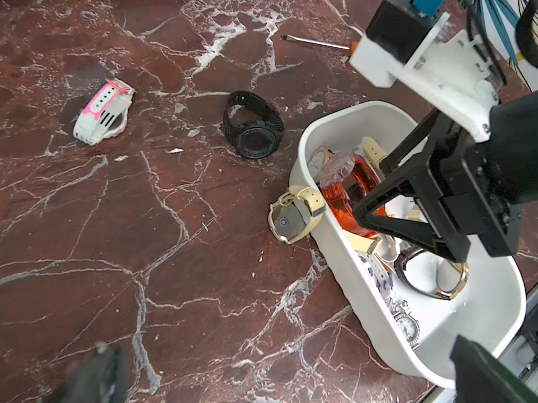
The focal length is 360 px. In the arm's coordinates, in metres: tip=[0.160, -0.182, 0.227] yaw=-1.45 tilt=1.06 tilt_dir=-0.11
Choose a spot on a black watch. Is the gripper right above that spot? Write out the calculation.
Black watch: at (255, 137)
Going straight down, the gripper lands at: (181, 379)
Gap right in the image: about 0.040 m
Gap up in the image: about 0.195 m
Image right, in the arm's axes = (cos(yaw), sin(yaw)) = (cos(-1.45), sin(-1.45)) = (0.121, -0.993)
Image up, in the arm's axes = (-sin(yaw), cos(yaw)) = (0.993, 0.121)
Move = gap right * image right + gap up * image up = 0.040 * (0.121, -0.993) + 0.195 * (0.993, 0.121) = (0.198, -0.016) m
Target = tip + move = (0.160, -0.182) + (0.198, -0.016) = (0.358, -0.198) m
Distance to move = sqrt(0.198^2 + (-0.016)^2) = 0.199 m
Lined up (within 0.02 m)? 0.199 >= 0.02, so no
